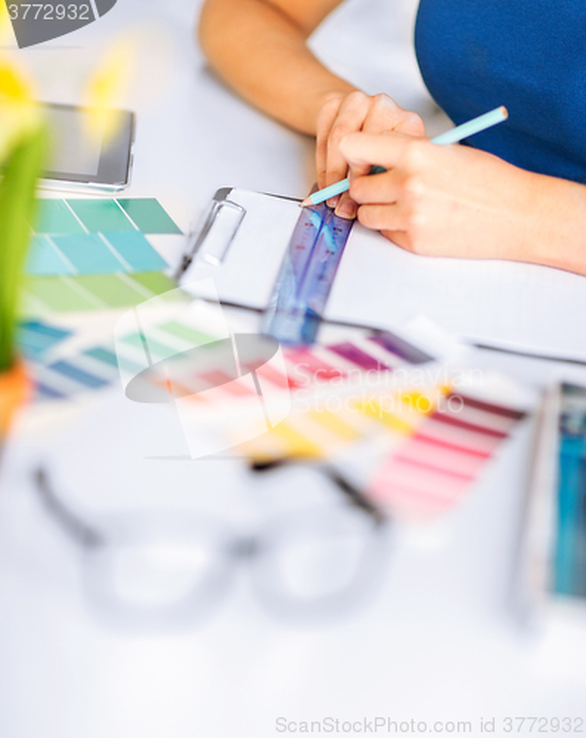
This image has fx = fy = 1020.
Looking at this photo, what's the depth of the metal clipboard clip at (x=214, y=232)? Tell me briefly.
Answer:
Approximately 67.7 cm.
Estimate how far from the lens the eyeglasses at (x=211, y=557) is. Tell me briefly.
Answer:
Somewhere near 49.4 cm.
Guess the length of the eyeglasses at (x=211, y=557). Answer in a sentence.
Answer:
It's about 14.5 cm long.
